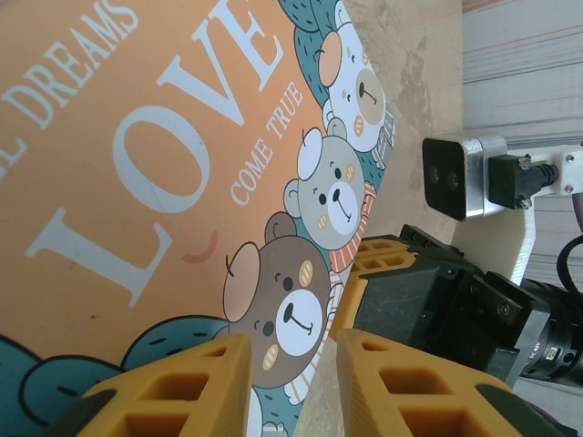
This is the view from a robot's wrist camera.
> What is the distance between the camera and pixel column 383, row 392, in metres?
0.061m
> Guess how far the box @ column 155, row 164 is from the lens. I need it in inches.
3.1in
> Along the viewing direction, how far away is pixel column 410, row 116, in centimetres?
37.3cm
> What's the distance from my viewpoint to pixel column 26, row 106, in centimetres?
6.0cm
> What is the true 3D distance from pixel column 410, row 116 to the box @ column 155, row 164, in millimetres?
347mm
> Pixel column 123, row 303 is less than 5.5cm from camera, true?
No
